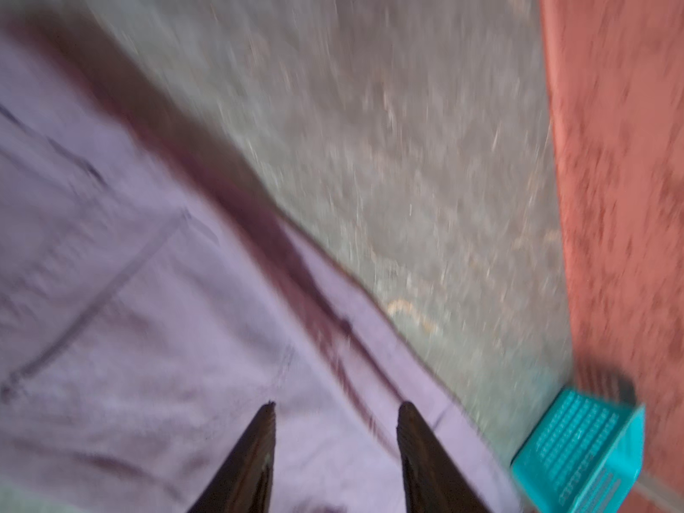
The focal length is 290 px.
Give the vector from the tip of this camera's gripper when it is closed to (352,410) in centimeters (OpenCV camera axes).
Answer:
(1.4, 9.9, 20.7)

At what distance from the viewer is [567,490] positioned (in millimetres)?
481

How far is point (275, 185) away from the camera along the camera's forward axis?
20.1cm

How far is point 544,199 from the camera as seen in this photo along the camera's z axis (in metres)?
0.381

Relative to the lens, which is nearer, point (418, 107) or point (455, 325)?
point (418, 107)

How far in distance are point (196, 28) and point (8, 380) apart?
0.207m

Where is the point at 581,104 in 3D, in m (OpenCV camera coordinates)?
(0.275, -0.164, 0.336)

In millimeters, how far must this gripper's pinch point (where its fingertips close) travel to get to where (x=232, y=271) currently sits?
135

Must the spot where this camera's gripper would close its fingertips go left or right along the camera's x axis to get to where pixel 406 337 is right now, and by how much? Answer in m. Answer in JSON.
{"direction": "right", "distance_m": 0.073}

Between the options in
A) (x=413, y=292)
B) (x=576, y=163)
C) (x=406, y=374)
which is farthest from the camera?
(x=576, y=163)

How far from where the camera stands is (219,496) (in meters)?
0.060

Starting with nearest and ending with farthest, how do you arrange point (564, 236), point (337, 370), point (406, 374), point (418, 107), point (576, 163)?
point (418, 107), point (337, 370), point (406, 374), point (576, 163), point (564, 236)

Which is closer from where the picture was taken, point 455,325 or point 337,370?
point 337,370

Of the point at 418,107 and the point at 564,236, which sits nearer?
the point at 418,107

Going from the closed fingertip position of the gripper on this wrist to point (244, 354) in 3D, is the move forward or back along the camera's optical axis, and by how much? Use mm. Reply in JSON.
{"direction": "forward", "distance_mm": 127}

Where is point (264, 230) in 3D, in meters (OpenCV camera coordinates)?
(-0.056, -0.017, 0.205)

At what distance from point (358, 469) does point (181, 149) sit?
1.145 ft

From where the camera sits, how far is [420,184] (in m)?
0.268

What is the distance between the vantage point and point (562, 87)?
0.335 metres

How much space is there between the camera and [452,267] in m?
0.323

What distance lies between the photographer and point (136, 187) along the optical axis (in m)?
0.161

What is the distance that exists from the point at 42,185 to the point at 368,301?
23.2 cm

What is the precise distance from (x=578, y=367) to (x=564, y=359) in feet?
0.296

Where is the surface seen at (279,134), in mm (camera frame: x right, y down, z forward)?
(-43, -77, 194)

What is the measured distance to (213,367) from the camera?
21.0cm

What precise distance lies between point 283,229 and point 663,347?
23.68 inches

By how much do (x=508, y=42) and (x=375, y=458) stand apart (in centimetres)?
43.7
